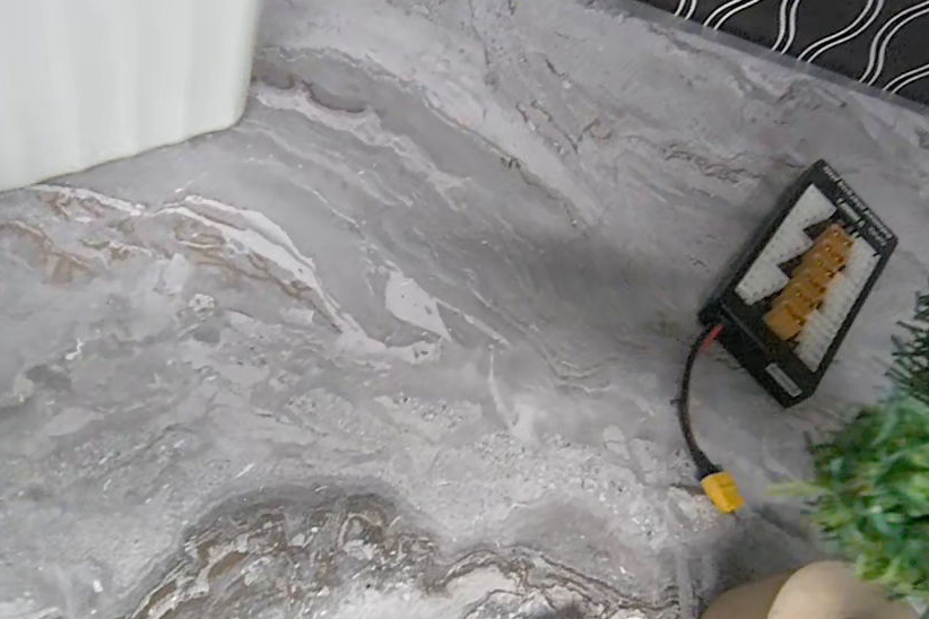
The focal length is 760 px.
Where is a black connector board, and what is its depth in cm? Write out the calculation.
Location: (786, 302)
Edge pixels: (750, 243), (852, 321)
Size in the image = sqrt((852 - 750)**2 + (321 - 243)**2) = 128 px
Real size ~ 7.2 cm
Distance from the camera = focal length * real size / size in the image = 760 * 7.2 / 128 = 42.8 cm
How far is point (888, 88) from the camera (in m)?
0.59
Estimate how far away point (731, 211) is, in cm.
44.2
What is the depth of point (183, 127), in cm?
30.8
